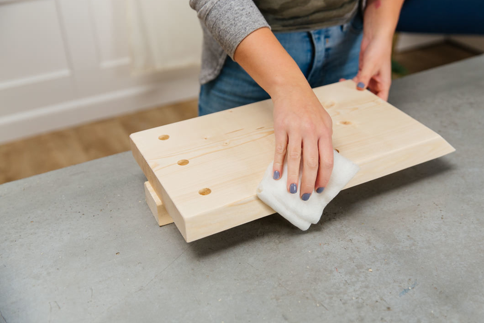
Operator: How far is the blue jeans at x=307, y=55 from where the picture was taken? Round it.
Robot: 49 inches
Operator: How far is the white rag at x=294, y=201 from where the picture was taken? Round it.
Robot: 36 inches
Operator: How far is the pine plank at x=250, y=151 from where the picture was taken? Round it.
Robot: 39 inches
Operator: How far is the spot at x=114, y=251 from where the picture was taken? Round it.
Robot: 37 inches
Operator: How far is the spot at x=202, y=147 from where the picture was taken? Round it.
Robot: 39 inches
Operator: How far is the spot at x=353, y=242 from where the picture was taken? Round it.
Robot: 37 inches
